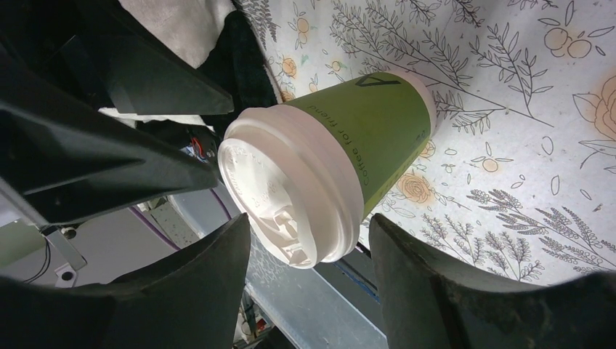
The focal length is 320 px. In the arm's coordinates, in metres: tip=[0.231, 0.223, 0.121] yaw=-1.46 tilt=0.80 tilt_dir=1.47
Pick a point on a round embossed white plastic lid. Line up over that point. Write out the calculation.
Round embossed white plastic lid: pixel (289, 177)
Where the gripper would land: (309, 216)
Offset right in the image ≈ -0.003 m
Offset up in the image ≈ 0.028 m
Image right, in the arm's axes = (cos(yaw), sin(yaw)) = (cos(-1.46), sin(-1.46)) = (0.111, -0.994)
Image up, in the arm's axes = (-sin(yaw), cos(yaw)) = (0.994, 0.111)
Move = offset right × image right + offset up × image up = -0.003 × (0.111, -0.994) + 0.028 × (0.994, 0.111) = (0.027, 0.006) m
New position = tip + move = (0.231, 0.223) + (0.027, 0.006) = (0.258, 0.229) m
Distance to move = √(0.027² + 0.006²) = 0.028 m
Lined up already (within 0.02 m)? 0.028 ≥ 0.02, so no
